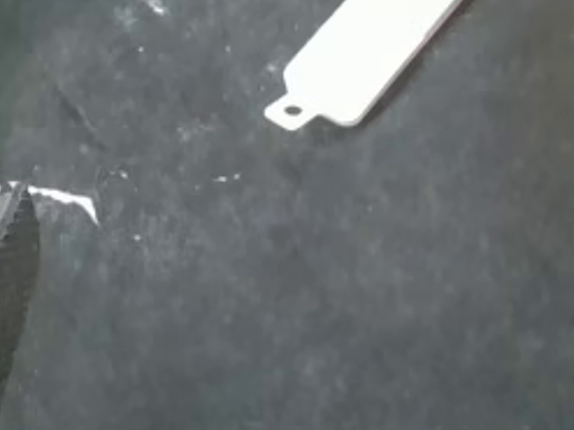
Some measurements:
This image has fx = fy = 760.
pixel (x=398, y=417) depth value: 0.248 m.
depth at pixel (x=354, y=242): 0.281 m.
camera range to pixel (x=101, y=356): 0.277 m.
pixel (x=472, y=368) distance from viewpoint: 0.251 m.
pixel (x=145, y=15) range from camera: 0.356 m.
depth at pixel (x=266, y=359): 0.266 m.
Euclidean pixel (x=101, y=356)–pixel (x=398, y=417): 0.111 m.
